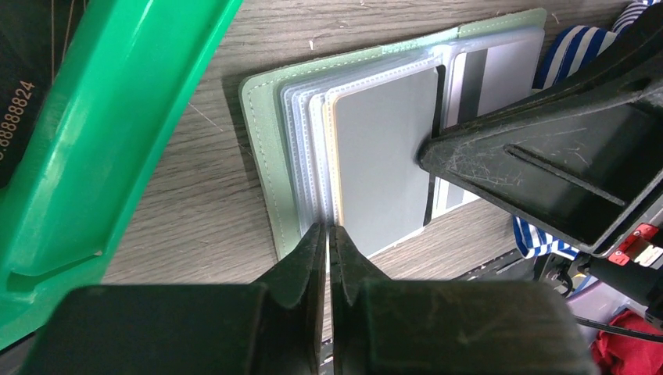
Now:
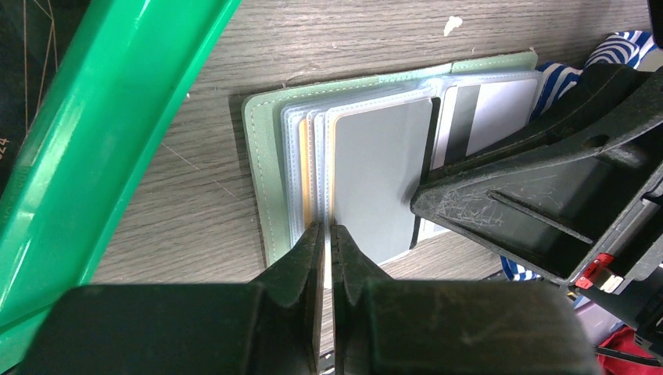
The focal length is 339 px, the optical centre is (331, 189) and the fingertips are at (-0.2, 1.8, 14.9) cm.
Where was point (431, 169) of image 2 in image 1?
[443, 127]
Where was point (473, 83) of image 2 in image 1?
[481, 47]
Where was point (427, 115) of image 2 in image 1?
[432, 86]
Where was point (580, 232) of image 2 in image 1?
[611, 192]
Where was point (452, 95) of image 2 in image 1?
[460, 62]
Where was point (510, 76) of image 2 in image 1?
[518, 37]
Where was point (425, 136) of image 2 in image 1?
[436, 104]
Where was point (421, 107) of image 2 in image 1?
[426, 78]
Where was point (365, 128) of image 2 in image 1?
[368, 107]
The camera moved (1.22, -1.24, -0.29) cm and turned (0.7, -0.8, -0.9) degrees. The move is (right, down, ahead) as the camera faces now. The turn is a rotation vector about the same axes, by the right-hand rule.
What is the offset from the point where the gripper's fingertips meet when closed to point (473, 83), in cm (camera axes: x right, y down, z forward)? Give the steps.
Same point in image 1: (481, 47)
Lens distortion: small
With the camera's turn undone = (481, 47) rotated by (-0.7, 0.8, 0.9) degrees = (488, 53)
Shift in y = 53 - 83 = -30 px
Pixels from centre = 53 - 189 = -136 px
Depth = (focal length * move down - pixels from centre * move ahead) / shift = (339 * (-1.24) - (-136) * (-0.29)) / (-30) = (-420.36 - 39.44) / (-30) = -459.8 / (-30) = 15.3 cm
Right of the camera = (x - centre x) * depth / focal length = (473 - 331) * 15.3 / 339 = 6.4 cm
Down from the camera = (y - centre y) * depth / focal length = (83 - 189) * 15.3 / 339 = -4.8 cm
Offset = (right, down, depth) - fingertips = (6.4, -4.8, 15.3) - (-0.2, 1.8, 14.9) = (6.6, -6.6, 0.4) cm
Between the fingers? no
